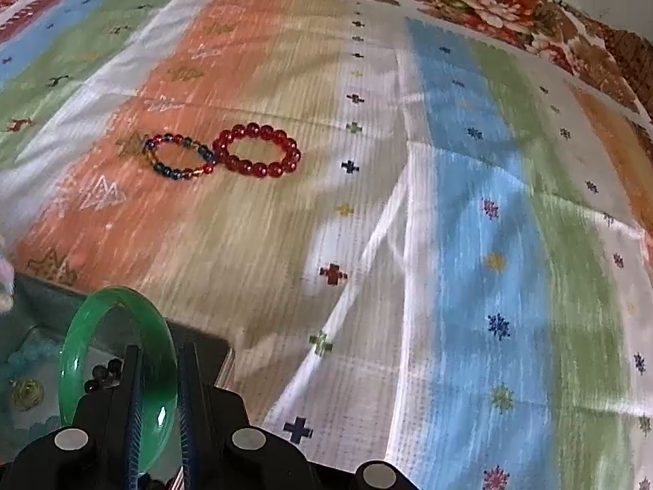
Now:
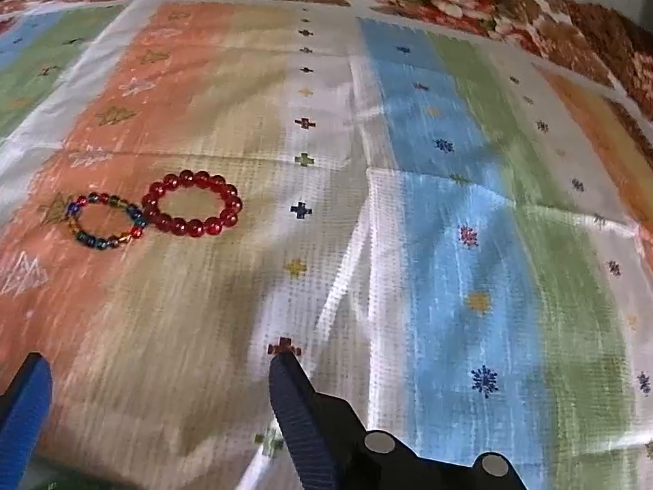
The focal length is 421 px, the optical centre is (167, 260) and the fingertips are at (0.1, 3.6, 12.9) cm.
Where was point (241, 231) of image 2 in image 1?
[299, 177]
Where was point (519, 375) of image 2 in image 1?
[528, 328]
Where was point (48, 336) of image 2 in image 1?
[125, 246]
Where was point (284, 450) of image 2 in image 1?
[332, 352]
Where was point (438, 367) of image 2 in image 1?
[460, 308]
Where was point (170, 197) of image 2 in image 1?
[237, 143]
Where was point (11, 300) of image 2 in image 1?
[91, 214]
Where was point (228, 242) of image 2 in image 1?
[288, 185]
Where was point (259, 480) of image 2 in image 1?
[311, 375]
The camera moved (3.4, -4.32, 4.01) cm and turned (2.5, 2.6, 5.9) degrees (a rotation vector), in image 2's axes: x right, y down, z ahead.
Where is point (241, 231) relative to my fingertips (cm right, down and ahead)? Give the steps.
In image 1: (299, 177)
Lens distortion: too large to triangulate
Depth ≈ 30.0 cm
Right of the camera = (x - centre x) * depth / focal length = (241 - 167) * 30.0 / 421 = 5.3 cm
Down from the camera = (y - centre y) * depth / focal length = (231 - 260) * 30.0 / 421 = -2.1 cm
Offset = (right, down, depth) - fingertips = (5.3, -2.1, 30.0) - (0.1, 3.6, 12.9) = (5.2, -5.7, 17.1) cm
Would the fingertips close on that exact spot? no
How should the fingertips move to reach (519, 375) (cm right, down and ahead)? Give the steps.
In image 1: (528, 328)
Lens distortion: too large to triangulate
Depth ≈ 19.6 cm
Right of the camera ≈ 23.2 cm
Down from the camera ≈ 7.6 cm
Offset = (right, down, depth) - fingertips = (23.2, 7.6, 19.6) - (0.1, 3.6, 12.9) = (23.1, 4.0, 6.7) cm
Would the fingertips close on that exact spot? no
